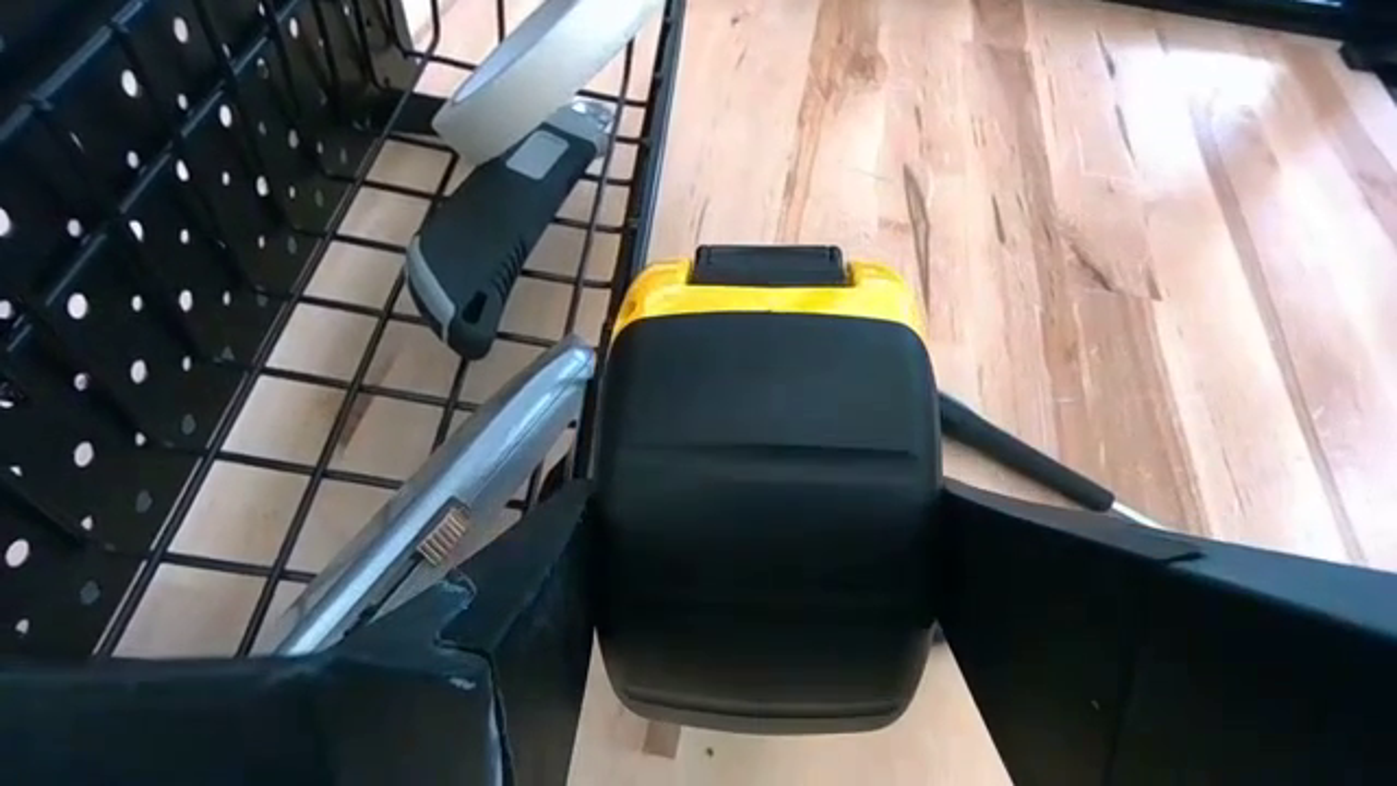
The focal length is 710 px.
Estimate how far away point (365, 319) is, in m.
0.24
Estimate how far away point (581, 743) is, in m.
0.18
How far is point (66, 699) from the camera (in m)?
0.04
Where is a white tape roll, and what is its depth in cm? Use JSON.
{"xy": [575, 33], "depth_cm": 20.2}
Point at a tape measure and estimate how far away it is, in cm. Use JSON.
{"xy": [769, 437], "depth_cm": 9.4}
